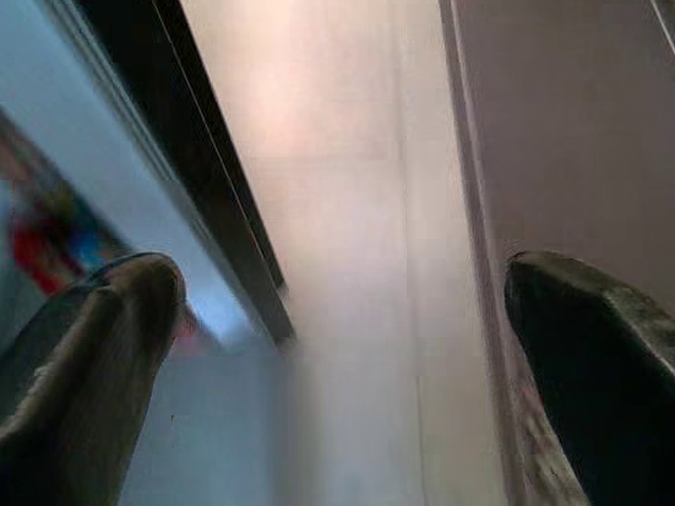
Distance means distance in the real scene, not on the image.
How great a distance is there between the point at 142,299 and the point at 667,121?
3.375 ft

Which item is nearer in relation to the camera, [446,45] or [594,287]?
[594,287]

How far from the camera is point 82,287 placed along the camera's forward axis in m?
0.07

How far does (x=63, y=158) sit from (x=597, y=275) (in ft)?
1.06

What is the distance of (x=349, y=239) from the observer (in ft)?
2.81

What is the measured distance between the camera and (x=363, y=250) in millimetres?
849

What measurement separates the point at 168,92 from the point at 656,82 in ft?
3.12

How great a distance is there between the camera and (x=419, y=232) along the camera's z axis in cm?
84.8

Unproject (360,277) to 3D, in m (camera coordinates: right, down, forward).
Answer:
(0.037, 0.040, 0.834)

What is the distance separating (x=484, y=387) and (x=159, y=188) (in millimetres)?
567

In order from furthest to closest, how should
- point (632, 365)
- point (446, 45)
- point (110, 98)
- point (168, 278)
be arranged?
point (446, 45), point (110, 98), point (168, 278), point (632, 365)

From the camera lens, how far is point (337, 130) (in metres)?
0.93

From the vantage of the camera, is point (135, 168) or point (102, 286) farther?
point (135, 168)

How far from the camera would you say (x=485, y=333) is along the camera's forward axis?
0.77 metres

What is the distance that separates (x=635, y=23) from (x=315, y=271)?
0.79m

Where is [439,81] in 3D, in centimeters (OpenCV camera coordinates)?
(19.5, -33.1, 94.8)

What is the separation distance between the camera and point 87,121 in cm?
29.4

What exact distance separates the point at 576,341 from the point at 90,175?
334mm

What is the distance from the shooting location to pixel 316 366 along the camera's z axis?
786 millimetres

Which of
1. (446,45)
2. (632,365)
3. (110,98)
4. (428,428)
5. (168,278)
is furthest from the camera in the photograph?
(446,45)

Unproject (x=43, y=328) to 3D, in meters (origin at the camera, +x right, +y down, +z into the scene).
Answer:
(-0.040, 0.010, 0.067)

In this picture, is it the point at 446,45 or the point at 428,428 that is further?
the point at 446,45

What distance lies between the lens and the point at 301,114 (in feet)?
3.13
